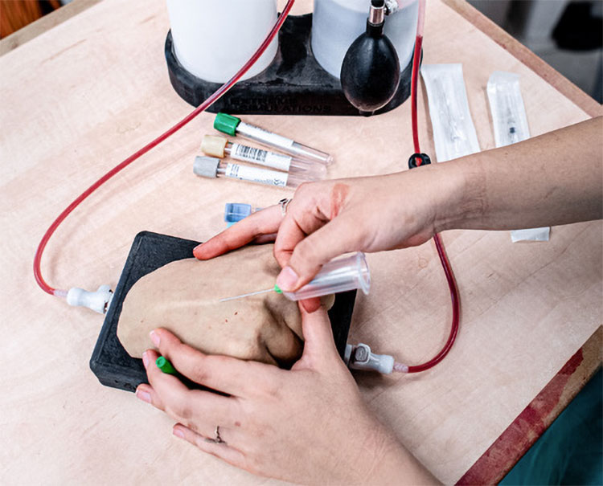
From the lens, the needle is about 561 mm away.
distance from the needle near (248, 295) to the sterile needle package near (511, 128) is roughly 290 mm
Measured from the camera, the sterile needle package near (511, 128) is 701 mm away.
